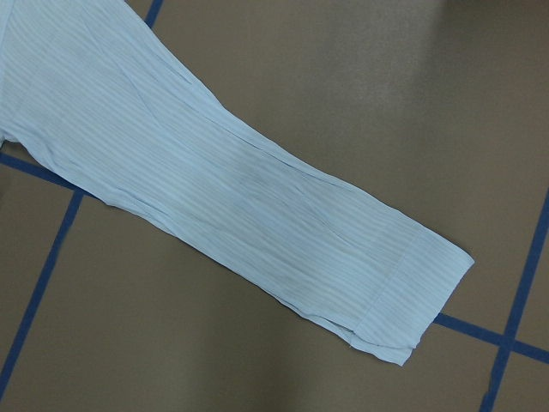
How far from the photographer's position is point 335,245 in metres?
0.350

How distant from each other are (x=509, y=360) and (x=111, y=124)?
0.410 meters

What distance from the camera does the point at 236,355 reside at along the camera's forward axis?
0.347 metres

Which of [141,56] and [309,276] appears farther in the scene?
[141,56]

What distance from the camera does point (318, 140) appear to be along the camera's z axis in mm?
361

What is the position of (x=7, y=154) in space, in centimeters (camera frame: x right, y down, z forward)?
(-25.5, -4.7, 37.6)

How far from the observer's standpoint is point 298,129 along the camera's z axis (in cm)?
36.3

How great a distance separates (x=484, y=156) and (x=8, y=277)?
17.51 inches

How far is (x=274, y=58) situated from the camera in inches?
14.62

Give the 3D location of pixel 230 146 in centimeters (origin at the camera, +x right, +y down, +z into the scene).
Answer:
(-4.2, -5.4, 36.4)

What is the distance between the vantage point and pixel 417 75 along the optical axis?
0.362m

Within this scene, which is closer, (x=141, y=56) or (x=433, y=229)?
(x=433, y=229)

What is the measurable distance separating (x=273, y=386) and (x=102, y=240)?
0.658 feet

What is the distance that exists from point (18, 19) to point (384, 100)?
1.180 feet

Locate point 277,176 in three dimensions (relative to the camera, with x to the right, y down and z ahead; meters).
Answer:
(0.002, -0.026, 0.359)

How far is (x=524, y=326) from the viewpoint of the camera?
13.24 inches

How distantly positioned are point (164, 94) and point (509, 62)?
0.318 meters

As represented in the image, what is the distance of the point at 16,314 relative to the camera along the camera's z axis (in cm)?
36.0

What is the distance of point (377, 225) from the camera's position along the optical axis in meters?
0.350

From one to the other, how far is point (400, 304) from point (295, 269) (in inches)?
3.70

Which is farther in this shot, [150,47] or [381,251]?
[150,47]
